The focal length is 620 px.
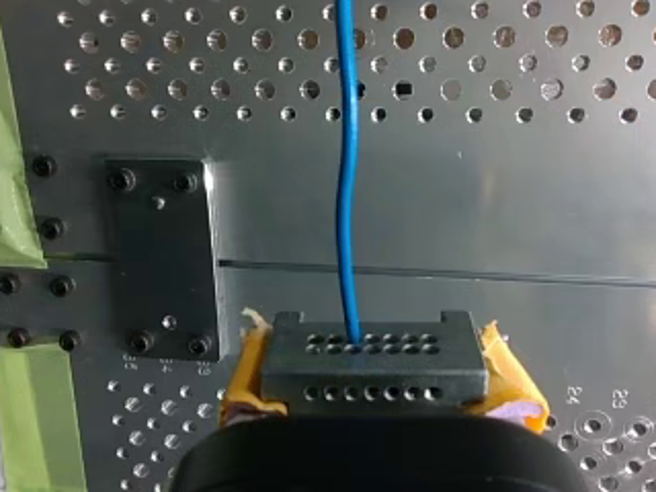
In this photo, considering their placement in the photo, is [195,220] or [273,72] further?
[195,220]

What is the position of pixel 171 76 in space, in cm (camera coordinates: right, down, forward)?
(-6.9, -7.4, 27.9)

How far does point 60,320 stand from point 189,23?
0.540ft

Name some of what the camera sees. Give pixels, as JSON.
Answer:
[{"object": "blue cable", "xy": [347, 185]}]

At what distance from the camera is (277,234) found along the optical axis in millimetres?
288

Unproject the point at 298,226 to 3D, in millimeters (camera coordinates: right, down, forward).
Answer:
(-14, -9, 285)

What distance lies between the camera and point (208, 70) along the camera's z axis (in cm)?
27.5

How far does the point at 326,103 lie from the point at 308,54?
0.02m

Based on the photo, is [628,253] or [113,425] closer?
[628,253]

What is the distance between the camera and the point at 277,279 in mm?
294

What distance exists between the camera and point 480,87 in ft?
0.83

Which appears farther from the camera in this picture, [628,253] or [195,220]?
[195,220]

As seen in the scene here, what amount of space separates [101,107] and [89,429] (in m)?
0.17

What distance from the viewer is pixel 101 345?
0.33 meters

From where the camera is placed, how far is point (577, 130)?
0.813 feet

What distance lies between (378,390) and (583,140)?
18.3 cm

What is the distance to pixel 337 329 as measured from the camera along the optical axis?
0.393 feet

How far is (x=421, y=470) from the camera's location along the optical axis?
0.08 meters
